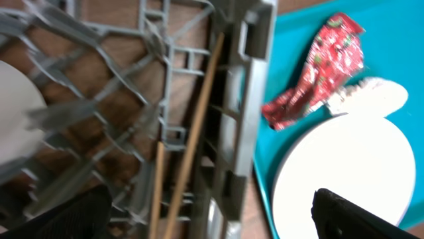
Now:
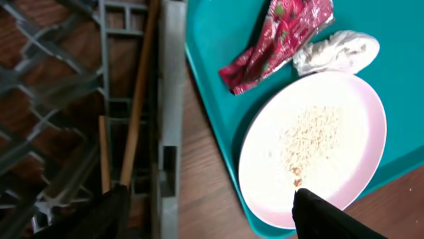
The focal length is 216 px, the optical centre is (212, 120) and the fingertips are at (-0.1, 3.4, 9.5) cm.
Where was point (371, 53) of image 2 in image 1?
[399, 100]
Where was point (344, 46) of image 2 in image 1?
[375, 92]
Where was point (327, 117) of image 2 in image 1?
[358, 155]
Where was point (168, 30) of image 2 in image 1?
[253, 83]
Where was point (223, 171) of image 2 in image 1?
[256, 201]
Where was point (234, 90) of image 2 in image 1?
[274, 125]
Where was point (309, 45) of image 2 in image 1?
[341, 88]
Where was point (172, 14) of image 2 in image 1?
[259, 71]
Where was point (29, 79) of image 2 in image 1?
[101, 107]
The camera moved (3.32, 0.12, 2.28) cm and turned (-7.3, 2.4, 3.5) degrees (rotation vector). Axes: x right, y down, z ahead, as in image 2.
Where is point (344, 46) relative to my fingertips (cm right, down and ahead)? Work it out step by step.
Match in image 1: (375, 92)
Lens distortion: small
Corrected for the turn = (375, 92) rotated by (7.3, -2.4, -3.5) degrees = (363, 55)
Parallax in x = 363 − 344 = 19 px
Pixels from centre = 363 − 212 = 151 px
Depth = (focal length × move right − pixels from centre × move ahead) ÷ parallax = (216 × 3.32 − 151 × 2.28) ÷ 19 = (717.12 − 344.28) ÷ 19 = 372.84 ÷ 19 = 19.6 cm
Right of the camera = (x − centre x) × depth ÷ focal length = (344 − 212) × 19.6 ÷ 216 = 12.0 cm
Down from the camera = (y − centre y) × depth ÷ focal length = (46 − 120) × 19.6 ÷ 216 = -6.7 cm
From the fingertips = (right, down, depth) − fingertips = (12.0, -6.7, 19.6) − (-0.1, 3.4, 9.5) = (12.1, -10.1, 10.1) cm
If I closed now, would that point be between the fingertips? no
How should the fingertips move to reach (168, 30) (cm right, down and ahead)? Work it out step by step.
Match in image 1: (253, 83)
Lens distortion: small
Corrected for the turn = (253, 83) rotated by (7.3, -2.4, -3.5) degrees = (242, 52)
Parallax in x = 242 − 168 = 74 px
Pixels from centre = 242 − 212 = 30 px
Depth = (focal length × move right − pixels from centre × move ahead) ÷ parallax = (216 × 3.32 − 30 × 2.28) ÷ 74 = (717.12 − 68.4) ÷ 74 = 648.72 ÷ 74 = 8.8 cm
Right of the camera = (x − centre x) × depth ÷ focal length = (168 − 212) × 8.8 ÷ 216 = -1.8 cm
Down from the camera = (y − centre y) × depth ÷ focal length = (30 − 120) × 8.8 ÷ 216 = -3.7 cm
From the fingertips = (right, down, depth) − fingertips = (-1.8, -3.7, 8.8) − (-0.1, 3.4, 9.5) = (-1.7, -7.1, -0.7) cm
If I closed now, would that point be between the fingertips? no
